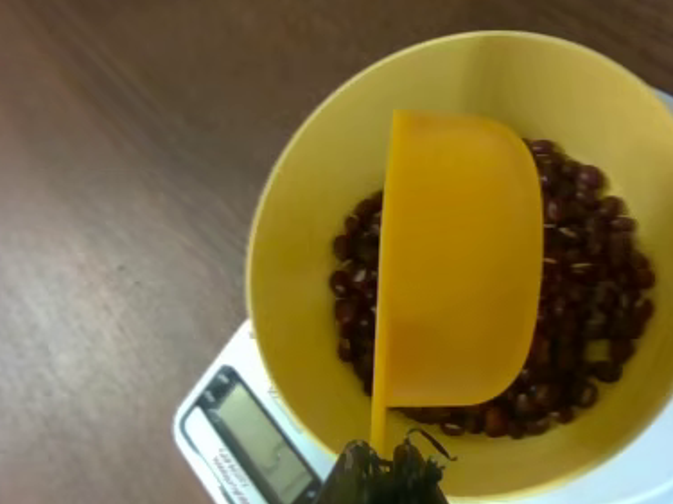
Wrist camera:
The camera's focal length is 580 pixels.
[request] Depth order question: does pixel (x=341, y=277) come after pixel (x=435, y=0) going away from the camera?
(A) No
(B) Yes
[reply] (A) No
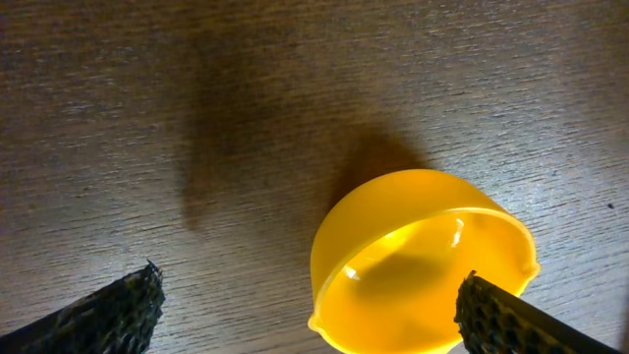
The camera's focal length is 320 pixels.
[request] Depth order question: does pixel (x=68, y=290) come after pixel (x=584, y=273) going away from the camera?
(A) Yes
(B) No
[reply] (B) No
